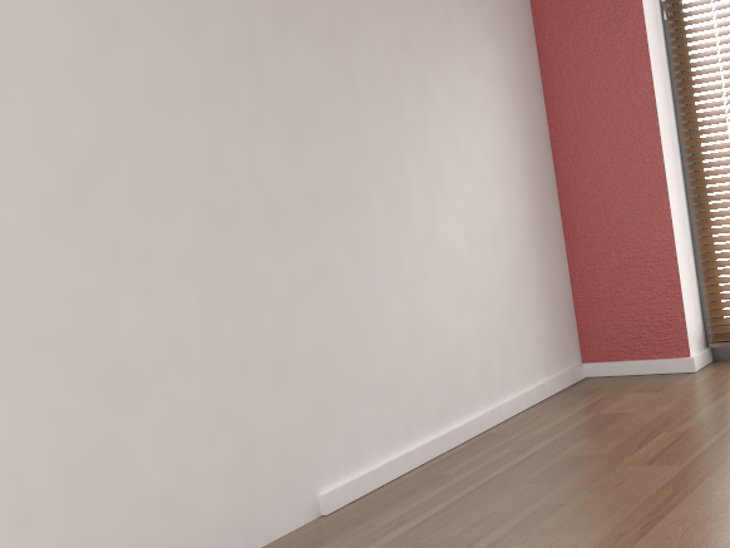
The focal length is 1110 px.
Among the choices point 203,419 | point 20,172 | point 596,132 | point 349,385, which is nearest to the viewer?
point 20,172

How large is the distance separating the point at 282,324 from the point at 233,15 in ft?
2.92

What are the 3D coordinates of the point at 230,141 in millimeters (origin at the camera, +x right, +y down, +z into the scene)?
(-374, -371, 3147)

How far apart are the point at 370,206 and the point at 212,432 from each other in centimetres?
102

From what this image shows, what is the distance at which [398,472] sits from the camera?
361cm

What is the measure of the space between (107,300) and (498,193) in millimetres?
2023

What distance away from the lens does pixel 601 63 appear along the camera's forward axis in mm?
4598

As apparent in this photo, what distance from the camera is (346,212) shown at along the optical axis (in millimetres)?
3553

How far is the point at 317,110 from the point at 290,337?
2.38 feet

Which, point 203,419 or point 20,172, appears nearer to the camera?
point 20,172

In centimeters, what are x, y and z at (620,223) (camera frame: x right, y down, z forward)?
(108, -21, 464)

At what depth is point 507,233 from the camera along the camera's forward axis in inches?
173

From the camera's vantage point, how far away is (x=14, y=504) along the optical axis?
248 centimetres

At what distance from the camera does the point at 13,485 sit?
2.49 metres

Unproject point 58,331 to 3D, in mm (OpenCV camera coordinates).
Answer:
(-702, 133, 2621)

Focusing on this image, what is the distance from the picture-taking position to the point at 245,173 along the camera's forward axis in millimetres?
3185

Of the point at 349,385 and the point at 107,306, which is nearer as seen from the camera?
the point at 107,306

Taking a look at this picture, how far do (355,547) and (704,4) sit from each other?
277 cm

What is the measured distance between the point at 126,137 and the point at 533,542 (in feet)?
4.70

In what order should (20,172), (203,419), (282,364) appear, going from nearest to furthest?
(20,172), (203,419), (282,364)

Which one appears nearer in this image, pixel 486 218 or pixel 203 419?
pixel 203 419

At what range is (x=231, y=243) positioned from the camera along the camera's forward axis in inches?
123

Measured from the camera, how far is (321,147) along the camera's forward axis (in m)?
3.48
